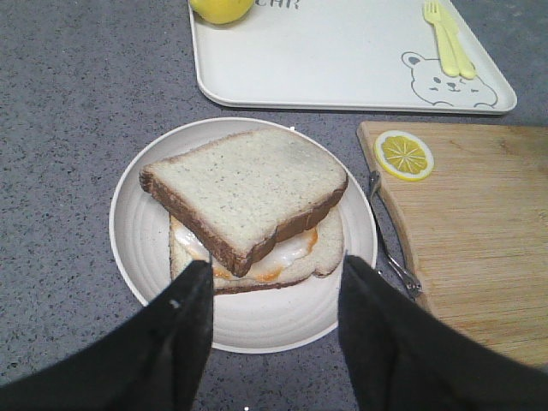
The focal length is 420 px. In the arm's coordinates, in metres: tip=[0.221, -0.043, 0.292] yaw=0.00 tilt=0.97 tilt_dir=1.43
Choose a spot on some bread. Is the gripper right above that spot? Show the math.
Bread: pixel (248, 190)
Going straight down, the gripper lands at: (203, 401)
Offset right in the image ≈ 0.012 m
Offset up in the image ≈ 0.129 m
Image right, in the arm's axes = (cos(yaw), sin(yaw)) = (cos(0.00), sin(0.00)) = (1.000, 0.000)
Image up, in the arm's axes = (-sin(yaw), cos(yaw)) = (0.000, 1.000)
Move = offset right × image right + offset up × image up = 0.012 × (1.000, 0.000) + 0.129 × (0.000, 1.000) = (0.012, 0.129) m
New position = tip + move = (0.221, -0.043) + (0.012, 0.129) = (0.233, 0.086) m
Distance to move = √(0.012² + 0.129²) = 0.130 m
Lined up (within 0.02 m)? 0.130 ≥ 0.02, so no
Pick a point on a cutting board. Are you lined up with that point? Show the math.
Cutting board: pixel (471, 223)
Going straight down, the gripper lands at: (203, 401)
Offset right in the image ≈ 0.216 m
Offset up in the image ≈ 0.149 m
Image right, in the arm's axes = (cos(yaw), sin(yaw)) = (cos(0.00), sin(0.00)) = (1.000, 0.000)
Image up, in the arm's axes = (-sin(yaw), cos(yaw)) = (0.000, 1.000)
Move = offset right × image right + offset up × image up = 0.216 × (1.000, 0.000) + 0.149 × (0.000, 1.000) = (0.216, 0.149) m
New position = tip + move = (0.221, -0.043) + (0.216, 0.149) = (0.437, 0.106) m
Distance to move = √(0.216² + 0.149²) = 0.262 m
Lined up (within 0.02 m)? 0.262 ≥ 0.02, so no
